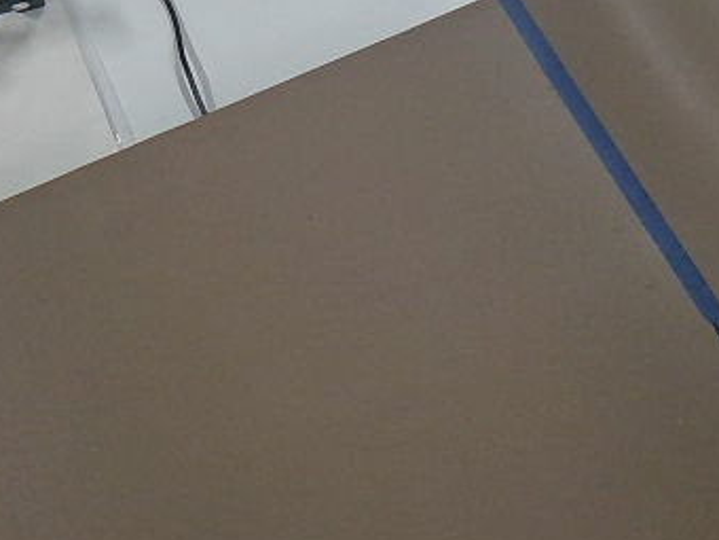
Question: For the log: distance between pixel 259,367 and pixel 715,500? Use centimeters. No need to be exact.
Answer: 20

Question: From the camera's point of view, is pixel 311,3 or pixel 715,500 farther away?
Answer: pixel 311,3

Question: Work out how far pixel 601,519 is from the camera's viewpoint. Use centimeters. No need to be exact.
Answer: 41

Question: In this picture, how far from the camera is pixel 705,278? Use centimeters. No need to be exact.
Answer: 45

